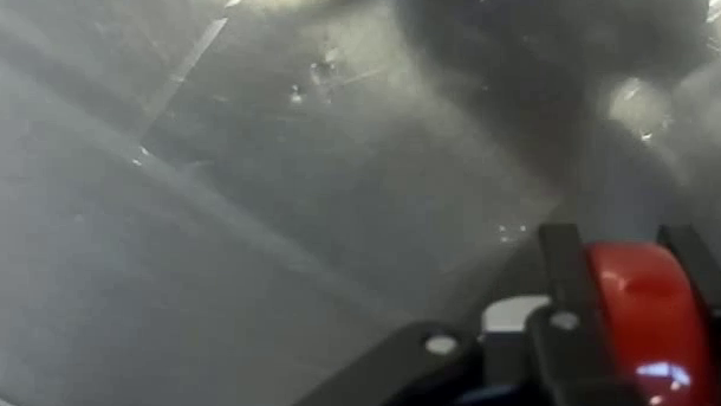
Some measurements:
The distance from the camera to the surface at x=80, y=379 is 26.6cm.
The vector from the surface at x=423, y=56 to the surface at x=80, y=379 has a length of 14.1cm.
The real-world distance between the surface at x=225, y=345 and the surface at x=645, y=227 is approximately 12.4cm.
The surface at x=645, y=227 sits 22.8cm from the camera.
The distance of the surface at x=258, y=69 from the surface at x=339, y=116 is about 2.3cm.
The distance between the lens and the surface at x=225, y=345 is 25.7cm.
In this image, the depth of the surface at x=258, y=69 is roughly 21.6cm.
